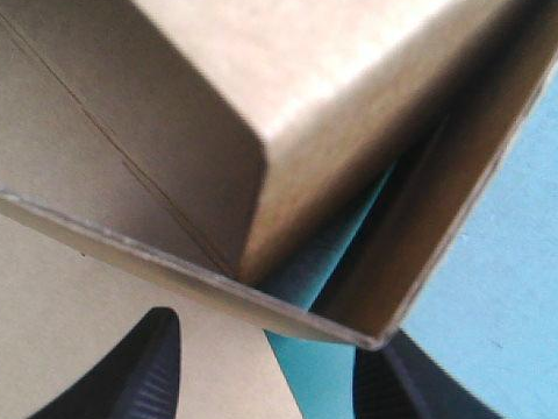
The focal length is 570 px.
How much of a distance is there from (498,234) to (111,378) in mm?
221

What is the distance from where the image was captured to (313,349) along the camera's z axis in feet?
0.851

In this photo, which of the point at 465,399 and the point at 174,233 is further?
the point at 174,233

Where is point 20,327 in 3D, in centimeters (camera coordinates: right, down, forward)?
(-11.7, 5.3, 25.8)

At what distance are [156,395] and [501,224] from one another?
0.695ft

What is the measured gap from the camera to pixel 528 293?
265mm

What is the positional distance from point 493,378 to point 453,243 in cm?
6.1

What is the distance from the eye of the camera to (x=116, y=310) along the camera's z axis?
0.853 feet

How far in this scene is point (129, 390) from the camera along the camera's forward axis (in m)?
0.085

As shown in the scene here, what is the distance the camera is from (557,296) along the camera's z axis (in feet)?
0.871

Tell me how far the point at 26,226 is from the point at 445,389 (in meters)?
0.224

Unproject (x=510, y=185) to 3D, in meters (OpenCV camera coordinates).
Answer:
(0.108, -0.011, 0.273)

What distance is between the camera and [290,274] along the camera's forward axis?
261 millimetres

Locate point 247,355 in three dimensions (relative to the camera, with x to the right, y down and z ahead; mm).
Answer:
(-14, 65, 258)

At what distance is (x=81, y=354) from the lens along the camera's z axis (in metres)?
0.257

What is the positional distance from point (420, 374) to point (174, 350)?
0.047 metres

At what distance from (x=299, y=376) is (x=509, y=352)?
9.4cm

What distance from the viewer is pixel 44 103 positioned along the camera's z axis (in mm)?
272

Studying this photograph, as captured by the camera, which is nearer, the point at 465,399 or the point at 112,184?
the point at 465,399

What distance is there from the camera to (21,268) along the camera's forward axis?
0.261m
